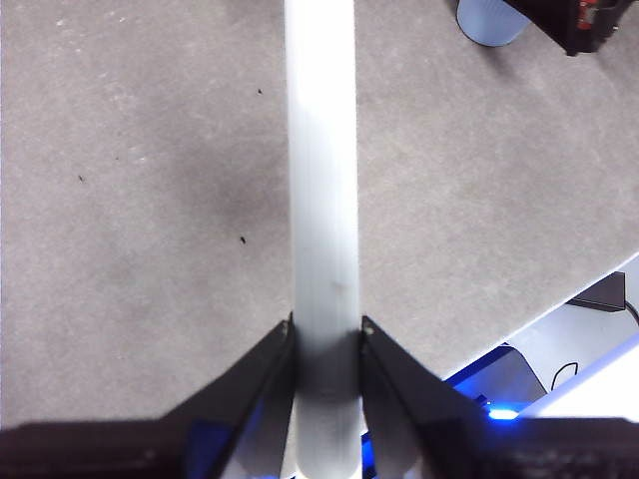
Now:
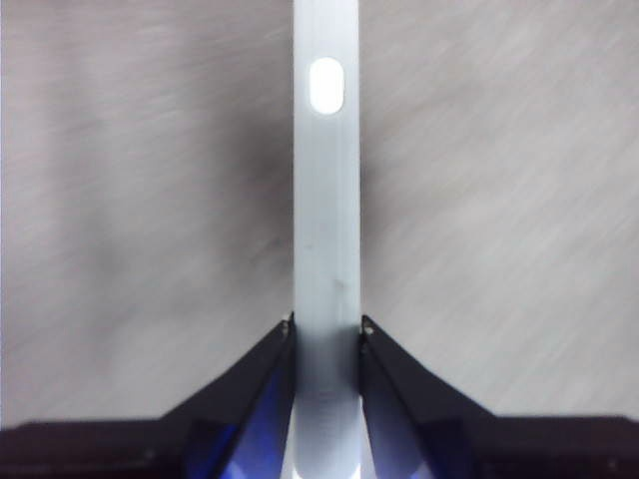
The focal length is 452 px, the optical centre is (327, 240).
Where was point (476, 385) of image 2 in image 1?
[417, 297]
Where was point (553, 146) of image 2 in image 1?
[439, 115]
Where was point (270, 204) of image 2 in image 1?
[238, 199]
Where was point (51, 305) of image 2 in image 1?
[88, 308]
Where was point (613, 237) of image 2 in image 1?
[495, 172]
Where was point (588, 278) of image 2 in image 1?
[483, 205]
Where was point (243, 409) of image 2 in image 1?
on the gripper
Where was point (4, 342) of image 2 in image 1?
[58, 342]
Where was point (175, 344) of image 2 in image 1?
[190, 316]
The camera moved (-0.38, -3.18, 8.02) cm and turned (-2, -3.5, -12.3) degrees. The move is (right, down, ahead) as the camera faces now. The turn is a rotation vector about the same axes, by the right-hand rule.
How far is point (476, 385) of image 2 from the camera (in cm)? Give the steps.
In image 1: (417, 297)
Lens distortion: small
With the camera's turn undone = (417, 297) rotated by (2, 3.5, 12.3) degrees = (433, 303)
Parallax in y = 303 - 385 = -82 px
Pixels from centre = 303 - 240 = 63 px
Depth = (focal length * move down - pixels from centre * move ahead) / parallax = (452 * (-3.18) - 63 * 8.02) / (-82) = (-1437.36 - 505.26) / (-82) = -1942.62 / (-82) = 23.7 cm
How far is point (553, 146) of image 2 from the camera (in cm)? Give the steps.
In image 1: (439, 115)
Lens distortion: small
With the camera's turn undone = (439, 115) rotated by (2, 3.5, 12.3) degrees = (496, 126)
Parallax in x = 496 - 553 = -57 px
Pixels from centre = 496 - 327 = 169 px
Depth = (focal length * move right - pixels from centre * move ahead) / parallax = (452 * (-0.38) - 169 * 8.02) / (-57) = (-171.76 - 1355.38) / (-57) = -1527.14 / (-57) = 26.8 cm
